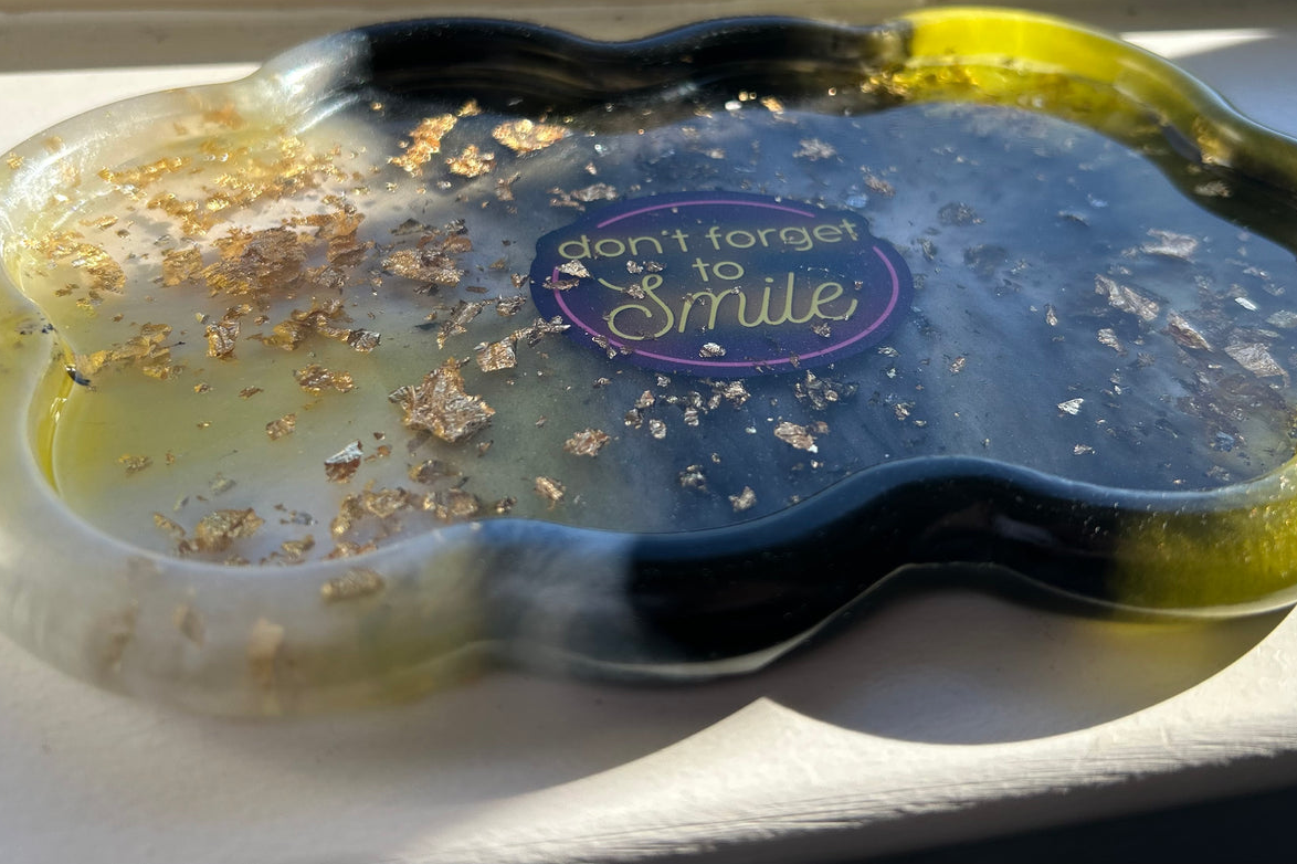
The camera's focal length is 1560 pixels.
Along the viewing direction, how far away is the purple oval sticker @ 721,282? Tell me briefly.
That's 20.4cm.
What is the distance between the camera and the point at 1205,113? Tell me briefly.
About 23.1cm.
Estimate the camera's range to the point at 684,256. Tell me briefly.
Somewhere near 20.8cm.
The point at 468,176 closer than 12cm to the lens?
No.
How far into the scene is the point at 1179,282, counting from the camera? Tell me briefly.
The point at 1179,282 sits about 20.7cm away.
